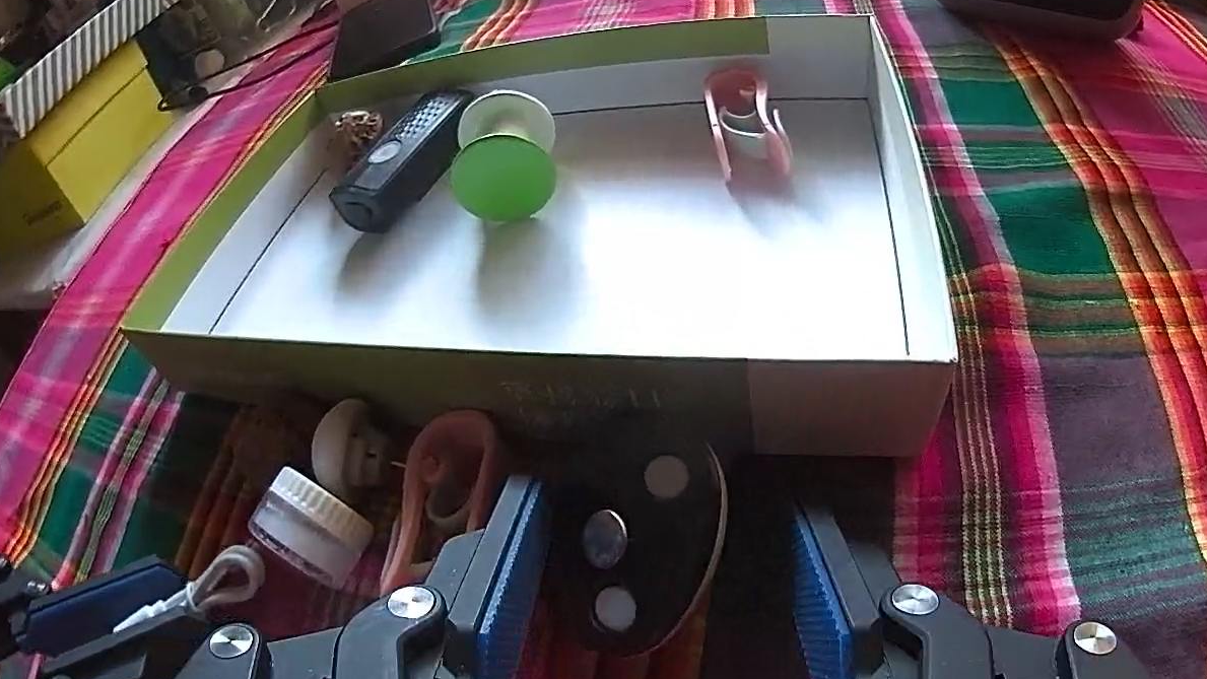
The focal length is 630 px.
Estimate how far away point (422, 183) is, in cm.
21.3
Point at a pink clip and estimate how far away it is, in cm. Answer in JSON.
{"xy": [741, 113], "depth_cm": 19.6}
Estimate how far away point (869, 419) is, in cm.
11.5
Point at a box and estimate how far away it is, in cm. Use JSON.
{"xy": [787, 319], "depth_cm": 15.5}
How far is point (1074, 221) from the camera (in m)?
0.159
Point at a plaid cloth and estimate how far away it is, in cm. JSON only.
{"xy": [1187, 406], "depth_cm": 11.5}
